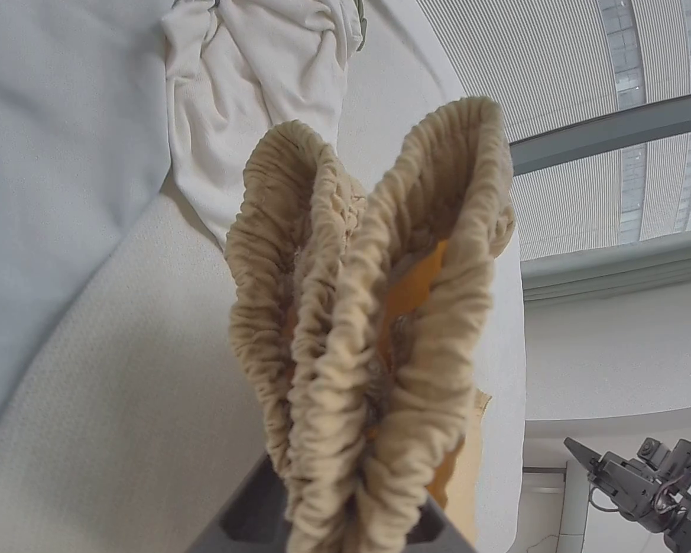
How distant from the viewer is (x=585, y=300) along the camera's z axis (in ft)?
5.468

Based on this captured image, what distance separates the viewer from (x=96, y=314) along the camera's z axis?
91 mm

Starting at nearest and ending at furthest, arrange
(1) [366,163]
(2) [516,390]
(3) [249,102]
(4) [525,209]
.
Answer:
(3) [249,102]
(1) [366,163]
(2) [516,390]
(4) [525,209]

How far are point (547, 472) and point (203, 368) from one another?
8.909 ft

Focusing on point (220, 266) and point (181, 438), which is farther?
point (220, 266)

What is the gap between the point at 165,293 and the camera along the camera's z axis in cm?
11.5

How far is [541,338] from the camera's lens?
1771 millimetres

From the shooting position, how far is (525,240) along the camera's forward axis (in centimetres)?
162.3

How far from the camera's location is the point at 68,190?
7.8 cm

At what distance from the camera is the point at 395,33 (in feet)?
1.352

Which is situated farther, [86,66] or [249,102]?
[249,102]

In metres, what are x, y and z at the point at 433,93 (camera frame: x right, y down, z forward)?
(0.168, -0.337, 0.507)

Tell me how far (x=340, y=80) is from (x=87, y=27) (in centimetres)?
16.1

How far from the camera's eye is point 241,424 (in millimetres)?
135

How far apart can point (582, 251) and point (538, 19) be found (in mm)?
1258

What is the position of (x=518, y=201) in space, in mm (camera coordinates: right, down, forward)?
(885, -375, 1426)

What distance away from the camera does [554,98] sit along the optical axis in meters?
1.044

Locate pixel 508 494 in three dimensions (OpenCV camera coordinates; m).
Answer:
(0.439, 0.574, 0.658)

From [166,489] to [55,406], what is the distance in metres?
0.056

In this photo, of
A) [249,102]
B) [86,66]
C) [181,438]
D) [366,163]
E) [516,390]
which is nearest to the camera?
[86,66]

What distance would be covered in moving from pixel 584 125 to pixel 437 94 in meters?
1.099

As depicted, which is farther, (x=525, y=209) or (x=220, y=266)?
(x=525, y=209)

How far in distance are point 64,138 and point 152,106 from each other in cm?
3.6
